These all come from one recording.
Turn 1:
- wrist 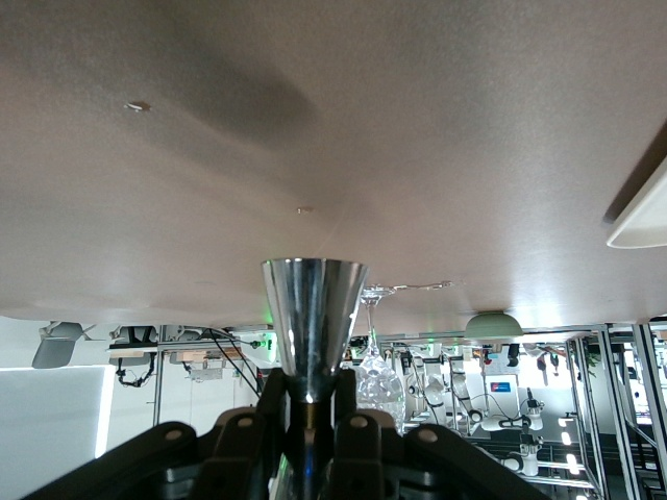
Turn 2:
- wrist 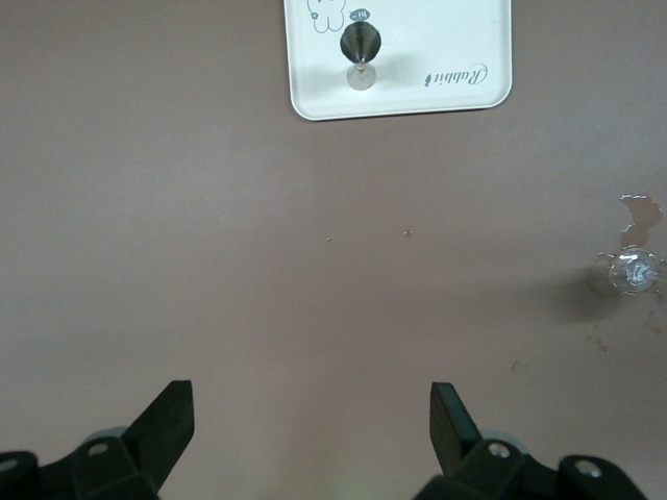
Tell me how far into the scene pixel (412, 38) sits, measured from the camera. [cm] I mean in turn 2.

56.0

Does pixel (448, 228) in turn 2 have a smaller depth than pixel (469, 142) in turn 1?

No.

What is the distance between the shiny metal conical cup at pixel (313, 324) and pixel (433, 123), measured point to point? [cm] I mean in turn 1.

8.8

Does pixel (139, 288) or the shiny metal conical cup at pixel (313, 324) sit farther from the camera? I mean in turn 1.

pixel (139, 288)

